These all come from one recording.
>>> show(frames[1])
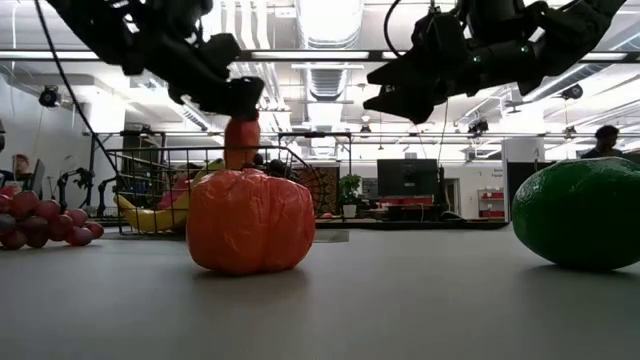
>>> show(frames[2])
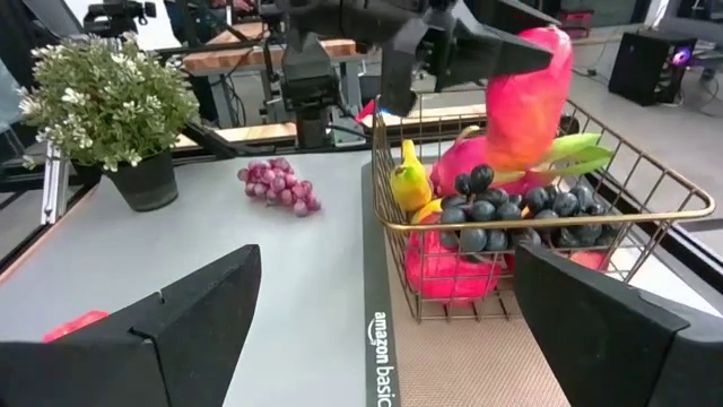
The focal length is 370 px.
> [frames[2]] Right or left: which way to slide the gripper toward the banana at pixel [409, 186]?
right
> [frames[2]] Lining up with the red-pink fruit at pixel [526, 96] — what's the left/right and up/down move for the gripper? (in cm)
11.2 right, then 3.2 up
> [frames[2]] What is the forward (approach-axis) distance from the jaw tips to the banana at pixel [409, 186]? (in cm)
24.0
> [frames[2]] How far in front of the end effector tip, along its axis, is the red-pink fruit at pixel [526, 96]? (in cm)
18.3
